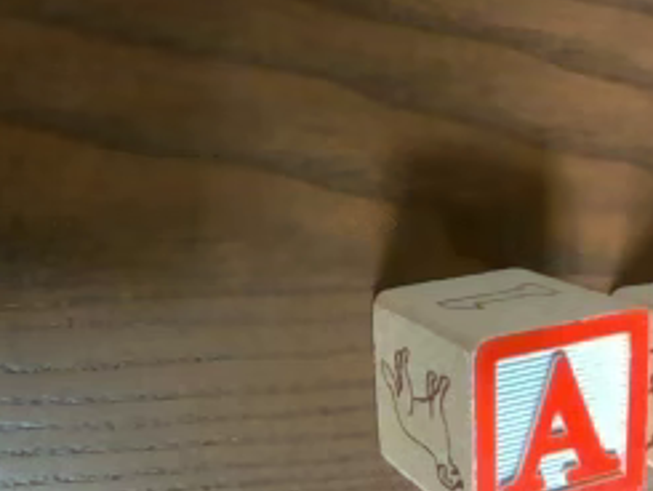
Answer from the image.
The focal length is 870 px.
Estimate the camera's range to the surface at (89, 454). Reply in plain English. -> The estimated depth of the surface at (89, 454) from the camera is 12.8 cm.
What's the 3D distance the surface at (187, 297) to the surface at (249, 150)? Reply in plain English. -> The Euclidean distance from the surface at (187, 297) to the surface at (249, 150) measures 2.4 cm.
how far apart the surface at (89, 454) and the surface at (54, 473)
Reply in plain English. -> The surface at (89, 454) and the surface at (54, 473) are 0.6 cm apart.
